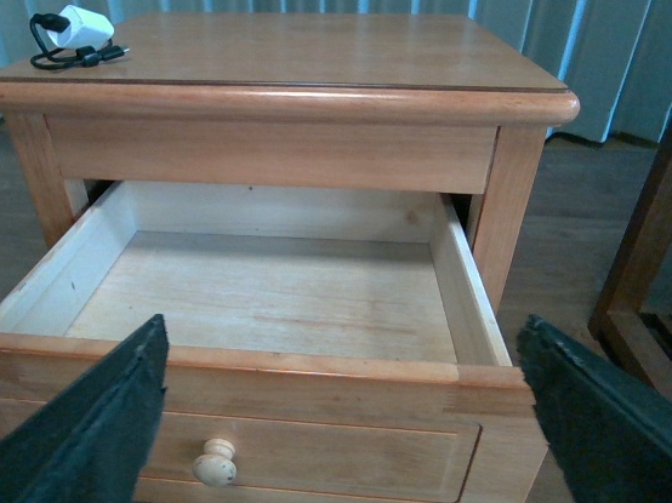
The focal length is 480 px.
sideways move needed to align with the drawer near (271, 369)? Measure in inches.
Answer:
From here, 0.8 inches to the left.
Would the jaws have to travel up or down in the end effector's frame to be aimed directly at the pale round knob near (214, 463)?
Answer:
It's down in the gripper's frame.
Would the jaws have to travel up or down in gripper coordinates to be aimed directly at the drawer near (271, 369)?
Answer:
Move down.
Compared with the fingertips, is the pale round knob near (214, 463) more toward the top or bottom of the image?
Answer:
The pale round knob near (214, 463) is nearer the bottom of the image than the fingertips.
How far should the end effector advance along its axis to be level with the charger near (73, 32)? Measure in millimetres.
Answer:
360 millimetres in the pointing direction.
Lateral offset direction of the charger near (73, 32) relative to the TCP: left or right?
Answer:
It's left for the charger near (73, 32).
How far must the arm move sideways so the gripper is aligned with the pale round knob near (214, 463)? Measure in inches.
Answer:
Approximately 2.1 inches to the left.
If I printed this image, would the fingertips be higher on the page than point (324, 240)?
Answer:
No.
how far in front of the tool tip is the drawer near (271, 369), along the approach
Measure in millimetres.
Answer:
About 104 millimetres along the axis.
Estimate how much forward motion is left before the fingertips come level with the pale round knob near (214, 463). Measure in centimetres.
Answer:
About 9.0 centimetres along the axis.
